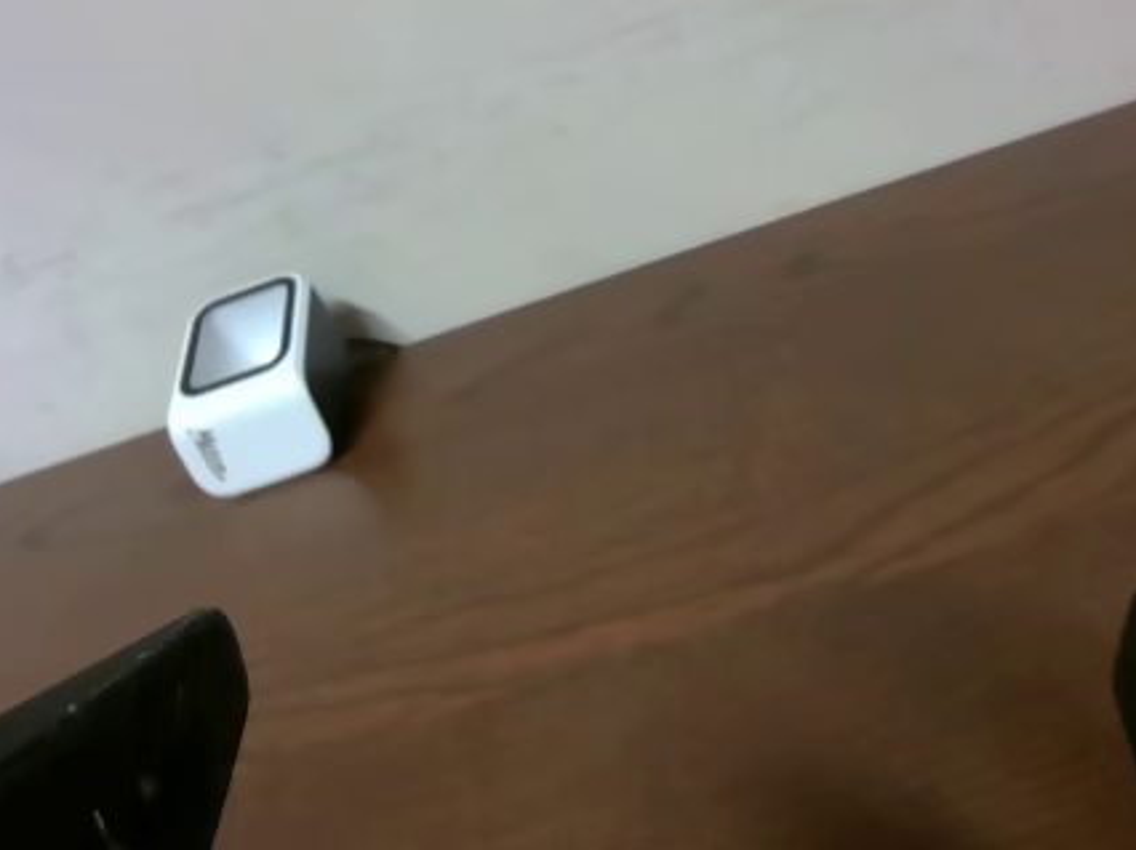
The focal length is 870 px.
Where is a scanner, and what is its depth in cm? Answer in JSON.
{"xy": [254, 387], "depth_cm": 48.1}
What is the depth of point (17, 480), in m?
0.637
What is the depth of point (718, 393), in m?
0.438
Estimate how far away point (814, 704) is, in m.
0.274
